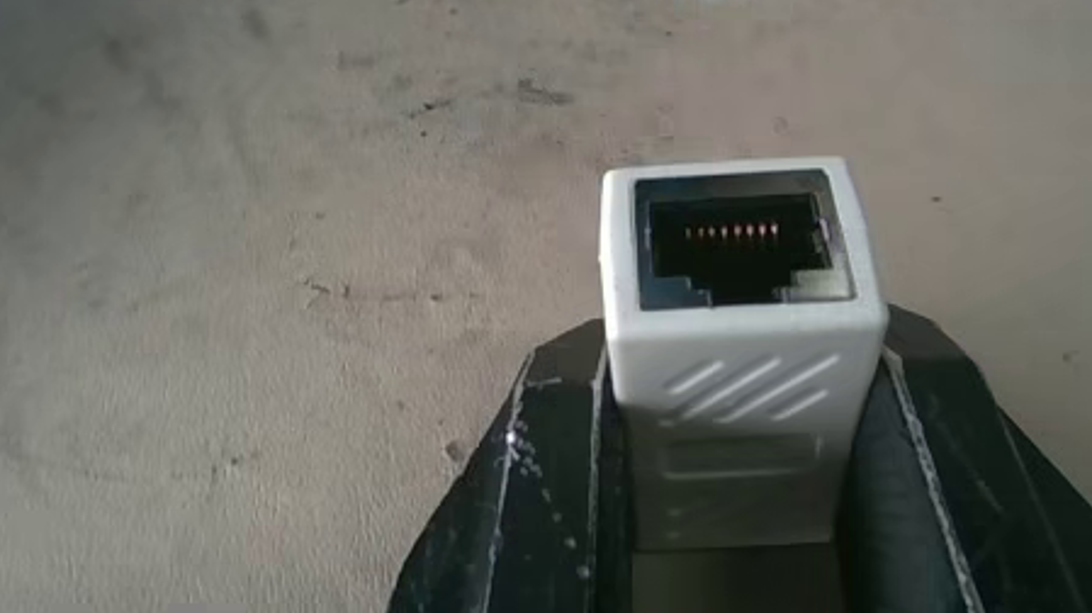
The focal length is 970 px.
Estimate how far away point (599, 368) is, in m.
0.078
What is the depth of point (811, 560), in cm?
9.1
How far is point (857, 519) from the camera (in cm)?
7.9
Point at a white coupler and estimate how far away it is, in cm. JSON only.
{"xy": [738, 346], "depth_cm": 7.2}
